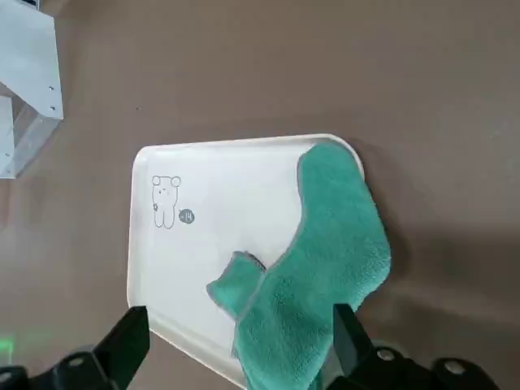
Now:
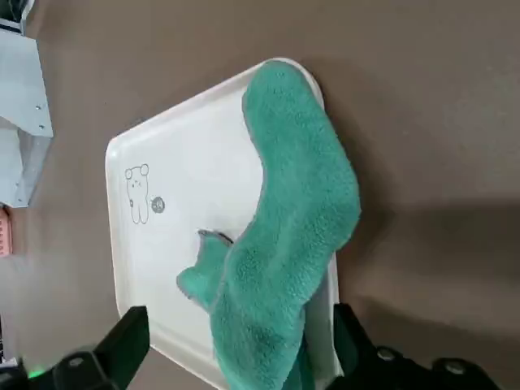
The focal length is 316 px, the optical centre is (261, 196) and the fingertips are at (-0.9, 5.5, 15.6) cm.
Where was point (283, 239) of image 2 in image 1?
[321, 278]
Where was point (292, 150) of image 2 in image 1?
[337, 213]
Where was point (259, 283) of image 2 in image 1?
[295, 308]
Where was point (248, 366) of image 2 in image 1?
[282, 371]
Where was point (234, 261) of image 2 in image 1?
[270, 285]
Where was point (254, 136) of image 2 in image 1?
[303, 192]
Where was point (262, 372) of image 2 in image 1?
[297, 377]
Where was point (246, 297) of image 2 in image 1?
[281, 317]
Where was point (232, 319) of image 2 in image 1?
[264, 331]
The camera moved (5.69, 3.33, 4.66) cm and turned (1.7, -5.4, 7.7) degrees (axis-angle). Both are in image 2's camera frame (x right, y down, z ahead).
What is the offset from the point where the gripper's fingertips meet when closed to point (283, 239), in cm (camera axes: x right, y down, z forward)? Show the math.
Match in image 1: (321, 278)
Lens distortion: small
Corrected for the turn = (321, 278) rotated by (-1.7, 5.4, -7.7) degrees = (365, 279)
Disparity in x = 365 − 283 = 82 px
Pixels from centre = 365 − 261 = 104 px
Depth = (focal length × move right − pixels from centre × move ahead) / disparity = (316 × 5.69 − 104 × 4.66) / 82 = (1798.04 − 484.64) / 82 = 1313.4 / 82 = 16.0 cm
Right of the camera = (x − centre x) × depth / focal length = (283 − 261) × 16.0 / 316 = 1.1 cm
Down from the camera = (y − centre y) × depth / focal length = (239 − 196) × 16.0 / 316 = 2.2 cm
Offset = (right, down, depth) − fingertips = (1.1, 2.2, 16.0) − (-0.9, 5.5, 15.6) = (2.0, -3.3, 0.4) cm
Between the fingers? no
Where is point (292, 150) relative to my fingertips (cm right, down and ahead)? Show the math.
Match in image 1: (337, 213)
Lens distortion: small
Corrected for the turn = (337, 213) rotated by (-1.7, 5.4, -7.7) degrees = (372, 210)
Disparity in x = 372 − 292 = 80 px
Pixels from centre = 372 − 261 = 111 px
Depth = (focal length × move right − pixels from centre × move ahead) / disparity = (316 × 5.69 − 111 × 4.66) / 80 = (1798.04 − 517.26) / 80 = 1280.78 / 80 = 16.0 cm
Right of the camera = (x − centre x) × depth / focal length = (292 − 261) × 16.0 / 316 = 1.6 cm
Down from the camera = (y − centre y) × depth / focal length = (150 − 196) × 16.0 / 316 = -2.3 cm
Offset = (right, down, depth) − fingertips = (1.6, -2.3, 16.0) − (-0.9, 5.5, 15.6) = (2.5, -7.8, 0.4) cm
Between the fingers? no
